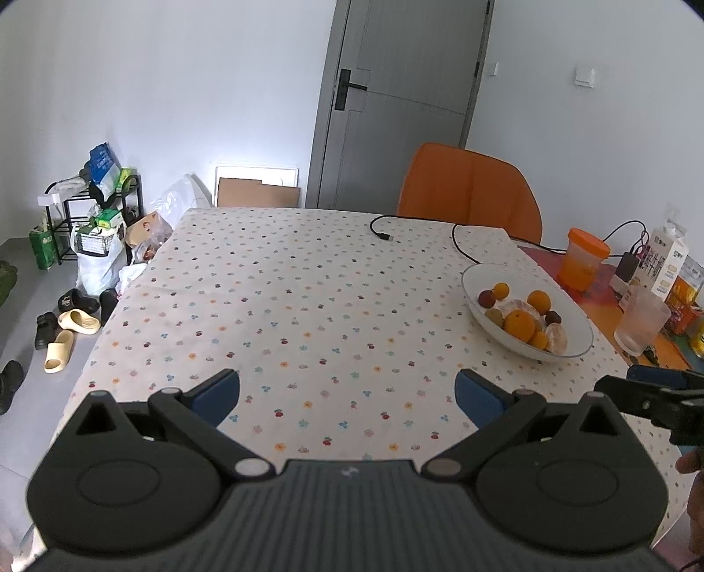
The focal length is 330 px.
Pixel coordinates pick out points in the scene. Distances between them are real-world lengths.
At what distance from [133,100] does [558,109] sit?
6.933ft

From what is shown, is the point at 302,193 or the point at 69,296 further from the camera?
the point at 302,193

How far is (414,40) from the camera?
4.493 feet

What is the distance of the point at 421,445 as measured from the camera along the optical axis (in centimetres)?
24.6

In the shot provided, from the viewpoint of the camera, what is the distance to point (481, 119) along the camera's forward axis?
1566 mm

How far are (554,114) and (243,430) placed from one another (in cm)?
151.5

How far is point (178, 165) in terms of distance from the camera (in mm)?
1564

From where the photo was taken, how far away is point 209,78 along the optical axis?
1.338 m

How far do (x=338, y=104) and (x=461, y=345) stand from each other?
1.594 m

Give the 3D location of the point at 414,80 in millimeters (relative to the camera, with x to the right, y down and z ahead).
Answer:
(348, -1177, 1506)

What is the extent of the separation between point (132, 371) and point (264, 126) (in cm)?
164.6

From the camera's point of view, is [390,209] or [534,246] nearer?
[534,246]

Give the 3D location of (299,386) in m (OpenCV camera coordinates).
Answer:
(-0.046, 0.082, 0.282)

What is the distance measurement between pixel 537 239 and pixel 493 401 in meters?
0.942

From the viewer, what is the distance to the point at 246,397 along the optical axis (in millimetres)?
260

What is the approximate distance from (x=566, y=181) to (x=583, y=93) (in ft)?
1.279

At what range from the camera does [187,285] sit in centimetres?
37.5

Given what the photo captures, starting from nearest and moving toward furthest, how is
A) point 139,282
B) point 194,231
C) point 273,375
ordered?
point 273,375
point 139,282
point 194,231

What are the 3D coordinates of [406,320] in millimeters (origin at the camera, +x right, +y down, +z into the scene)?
(66, 32, 387)

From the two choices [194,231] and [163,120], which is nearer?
[194,231]

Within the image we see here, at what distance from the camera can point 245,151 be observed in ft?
5.273

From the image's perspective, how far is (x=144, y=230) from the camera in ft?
5.006

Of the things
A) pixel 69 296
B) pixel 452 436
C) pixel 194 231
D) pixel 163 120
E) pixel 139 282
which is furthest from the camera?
pixel 163 120
